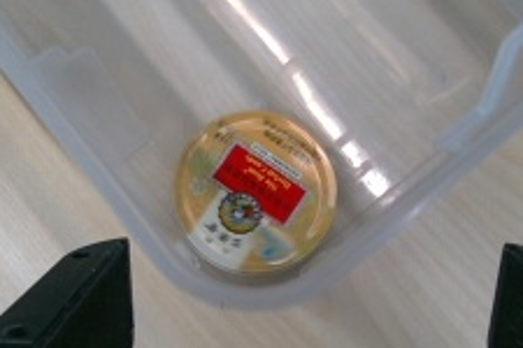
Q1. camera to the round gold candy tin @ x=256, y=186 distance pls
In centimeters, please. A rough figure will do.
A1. Approx. 22 centimeters

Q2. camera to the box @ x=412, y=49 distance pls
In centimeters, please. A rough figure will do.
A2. Approx. 25 centimeters

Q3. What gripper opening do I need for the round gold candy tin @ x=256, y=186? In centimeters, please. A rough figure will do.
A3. Approx. 7 centimeters

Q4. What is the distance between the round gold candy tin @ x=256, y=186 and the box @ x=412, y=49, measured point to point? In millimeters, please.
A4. Approx. 113 millimeters

